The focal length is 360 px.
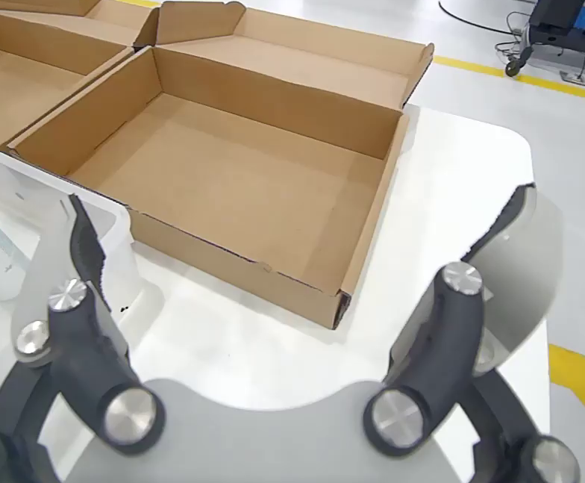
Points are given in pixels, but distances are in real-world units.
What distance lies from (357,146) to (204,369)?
0.899 feet

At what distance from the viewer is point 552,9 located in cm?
145.6

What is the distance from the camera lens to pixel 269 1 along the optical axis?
6.698ft

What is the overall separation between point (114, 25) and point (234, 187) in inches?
19.32

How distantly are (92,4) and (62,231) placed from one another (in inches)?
30.42

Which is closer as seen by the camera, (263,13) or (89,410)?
(89,410)

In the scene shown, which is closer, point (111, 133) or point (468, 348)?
point (468, 348)

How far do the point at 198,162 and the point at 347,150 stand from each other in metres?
0.17

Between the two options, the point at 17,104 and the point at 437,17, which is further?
the point at 437,17

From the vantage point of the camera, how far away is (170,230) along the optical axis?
283 mm

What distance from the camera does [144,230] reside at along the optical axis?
0.997ft

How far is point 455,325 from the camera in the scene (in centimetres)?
8.0

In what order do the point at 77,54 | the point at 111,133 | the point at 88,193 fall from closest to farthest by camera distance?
the point at 88,193
the point at 111,133
the point at 77,54

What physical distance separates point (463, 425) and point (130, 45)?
511 mm

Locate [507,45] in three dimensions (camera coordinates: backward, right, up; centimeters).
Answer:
(-177.8, 117.7, 105.4)

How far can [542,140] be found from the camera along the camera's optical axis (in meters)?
1.33

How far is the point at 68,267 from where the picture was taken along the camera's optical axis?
9.1cm

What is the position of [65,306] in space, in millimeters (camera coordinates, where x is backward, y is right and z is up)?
(-81, -51, -15)

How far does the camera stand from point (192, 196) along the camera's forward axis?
1.191 ft

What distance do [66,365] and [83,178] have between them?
0.36 m

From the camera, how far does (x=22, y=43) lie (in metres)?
0.47

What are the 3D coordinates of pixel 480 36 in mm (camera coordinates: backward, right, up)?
(-1820, 1060, 1128)

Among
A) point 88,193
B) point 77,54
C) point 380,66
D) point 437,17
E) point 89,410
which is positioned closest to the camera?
point 89,410
